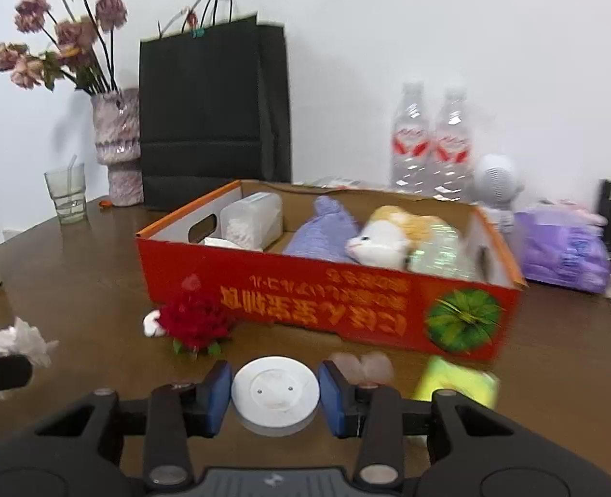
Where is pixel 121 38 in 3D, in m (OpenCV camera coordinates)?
(-0.398, -0.490, 0.632)

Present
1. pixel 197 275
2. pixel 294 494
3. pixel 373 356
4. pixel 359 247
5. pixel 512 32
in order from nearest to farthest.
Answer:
pixel 294 494 < pixel 373 356 < pixel 197 275 < pixel 359 247 < pixel 512 32

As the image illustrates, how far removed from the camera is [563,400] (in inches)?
8.23

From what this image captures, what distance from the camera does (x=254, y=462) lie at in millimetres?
176

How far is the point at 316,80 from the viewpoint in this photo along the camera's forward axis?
1.873 ft

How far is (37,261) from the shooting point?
42.8cm

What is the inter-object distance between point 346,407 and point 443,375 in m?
0.154

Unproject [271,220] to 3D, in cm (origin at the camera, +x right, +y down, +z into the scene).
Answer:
(-4.1, -3.4, 43.8)

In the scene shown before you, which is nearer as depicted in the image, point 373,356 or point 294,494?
point 294,494

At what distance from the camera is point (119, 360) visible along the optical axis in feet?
0.817

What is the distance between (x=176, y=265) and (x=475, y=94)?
20.13 inches

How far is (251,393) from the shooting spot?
117 millimetres

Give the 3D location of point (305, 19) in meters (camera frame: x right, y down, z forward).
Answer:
(0.009, -0.398, 0.530)

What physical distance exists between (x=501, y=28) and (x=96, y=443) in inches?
26.00

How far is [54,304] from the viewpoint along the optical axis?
0.323 metres

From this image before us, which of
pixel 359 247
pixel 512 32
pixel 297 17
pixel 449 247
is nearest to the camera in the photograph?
pixel 449 247

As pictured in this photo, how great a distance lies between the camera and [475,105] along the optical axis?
0.503 metres

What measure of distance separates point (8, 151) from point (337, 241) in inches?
48.00

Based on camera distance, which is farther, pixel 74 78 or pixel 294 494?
pixel 74 78

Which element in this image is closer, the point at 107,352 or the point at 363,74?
the point at 107,352

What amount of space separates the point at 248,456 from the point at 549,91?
25.12 inches

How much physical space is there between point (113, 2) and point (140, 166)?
0.334 meters

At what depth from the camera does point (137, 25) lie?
2.007ft
